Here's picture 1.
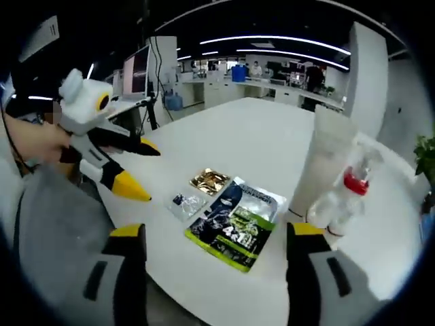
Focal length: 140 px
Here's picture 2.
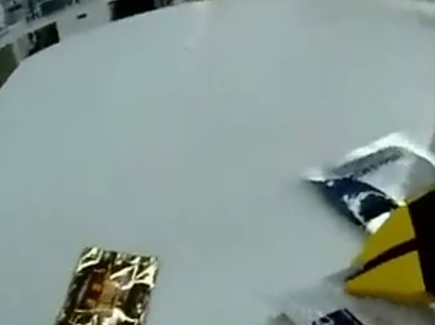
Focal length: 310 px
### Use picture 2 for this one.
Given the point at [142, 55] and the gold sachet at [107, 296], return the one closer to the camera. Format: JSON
{"result": "gold sachet at [107, 296]"}

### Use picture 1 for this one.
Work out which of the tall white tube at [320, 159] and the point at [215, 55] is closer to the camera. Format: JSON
{"result": "tall white tube at [320, 159]"}

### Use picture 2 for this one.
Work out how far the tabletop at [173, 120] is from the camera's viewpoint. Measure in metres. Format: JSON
{"result_m": 0.31}

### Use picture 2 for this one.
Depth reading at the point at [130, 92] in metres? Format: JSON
{"result_m": 0.38}

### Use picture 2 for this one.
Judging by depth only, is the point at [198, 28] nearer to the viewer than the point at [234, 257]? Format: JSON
{"result": false}

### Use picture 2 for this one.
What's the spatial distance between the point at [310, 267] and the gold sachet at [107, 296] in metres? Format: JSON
{"result_m": 0.12}

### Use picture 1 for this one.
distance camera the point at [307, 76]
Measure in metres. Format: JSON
{"result_m": 2.76}

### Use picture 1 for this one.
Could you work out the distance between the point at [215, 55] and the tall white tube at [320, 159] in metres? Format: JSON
{"result_m": 5.81}

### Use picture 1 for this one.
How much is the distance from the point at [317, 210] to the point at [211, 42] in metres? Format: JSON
{"result_m": 5.97}

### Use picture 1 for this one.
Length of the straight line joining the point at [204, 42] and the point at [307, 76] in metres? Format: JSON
{"result_m": 3.76}

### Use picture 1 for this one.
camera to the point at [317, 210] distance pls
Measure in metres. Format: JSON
{"result_m": 0.11}

